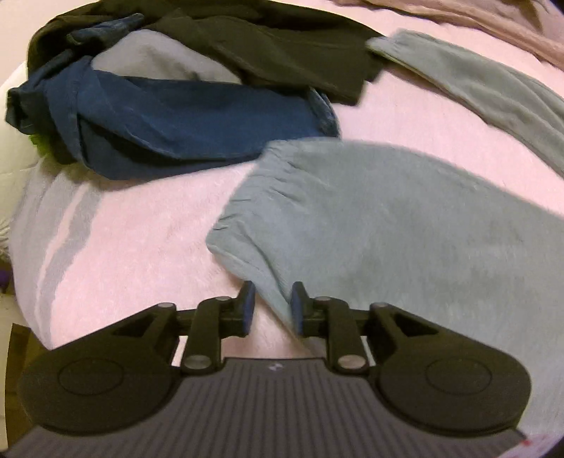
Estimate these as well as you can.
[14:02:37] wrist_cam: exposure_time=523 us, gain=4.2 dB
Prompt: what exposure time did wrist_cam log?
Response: 523 us

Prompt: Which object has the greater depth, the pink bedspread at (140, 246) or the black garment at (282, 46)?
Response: The black garment, it's more distant.

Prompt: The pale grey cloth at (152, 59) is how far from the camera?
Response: The camera is 11.2 inches from the pale grey cloth at (152, 59).

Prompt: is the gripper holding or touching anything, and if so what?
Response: grey-green cloth, between the jaws

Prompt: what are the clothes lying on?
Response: a bed with a pink cover

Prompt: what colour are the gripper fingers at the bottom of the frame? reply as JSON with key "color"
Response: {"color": "black"}

